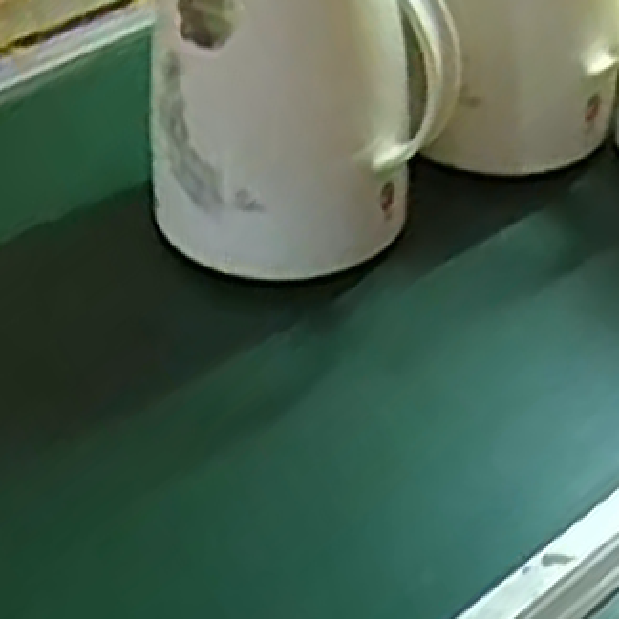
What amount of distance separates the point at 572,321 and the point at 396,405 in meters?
0.130

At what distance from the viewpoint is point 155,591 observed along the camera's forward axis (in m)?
1.005

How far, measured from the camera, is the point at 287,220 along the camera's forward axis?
836mm

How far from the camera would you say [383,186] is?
848 millimetres

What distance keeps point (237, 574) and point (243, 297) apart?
0.637ft

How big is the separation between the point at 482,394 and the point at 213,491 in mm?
189

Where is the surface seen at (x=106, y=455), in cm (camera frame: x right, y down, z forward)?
(-13.4, 9.6, 98.5)

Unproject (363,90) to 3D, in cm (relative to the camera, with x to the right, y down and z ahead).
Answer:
(2.9, -11.6, 81.1)

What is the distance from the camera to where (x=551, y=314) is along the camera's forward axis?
0.977 meters

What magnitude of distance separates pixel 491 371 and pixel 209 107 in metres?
0.283

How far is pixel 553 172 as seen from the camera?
0.954m

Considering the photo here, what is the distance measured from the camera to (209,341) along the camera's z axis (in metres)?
0.960

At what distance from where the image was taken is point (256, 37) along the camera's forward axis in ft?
2.548

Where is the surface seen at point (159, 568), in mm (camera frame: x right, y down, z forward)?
(-101, 174, 1002)

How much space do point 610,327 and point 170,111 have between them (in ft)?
1.105

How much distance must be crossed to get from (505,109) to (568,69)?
45mm

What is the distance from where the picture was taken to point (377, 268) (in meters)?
0.937

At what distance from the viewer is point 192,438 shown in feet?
3.207
